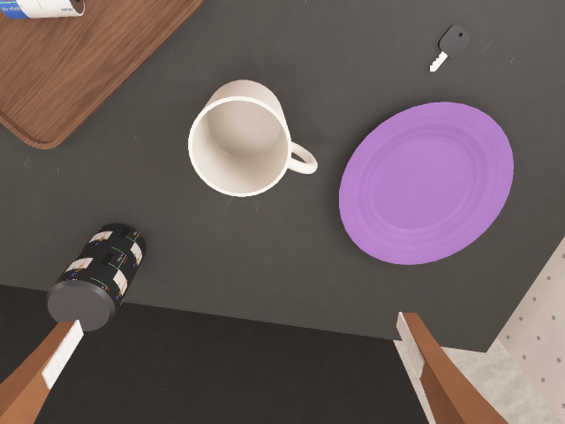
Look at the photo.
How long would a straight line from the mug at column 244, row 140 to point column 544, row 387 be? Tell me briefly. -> approx 0.590 metres
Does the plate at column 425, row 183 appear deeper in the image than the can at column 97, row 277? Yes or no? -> yes
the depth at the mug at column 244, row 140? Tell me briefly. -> About 0.408 metres.
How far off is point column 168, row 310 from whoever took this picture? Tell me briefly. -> 0.819 metres, roughly.
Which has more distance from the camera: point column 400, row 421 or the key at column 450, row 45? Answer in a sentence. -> Point column 400, row 421, it's more distant.
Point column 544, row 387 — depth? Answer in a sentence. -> It's about 0.556 metres away.
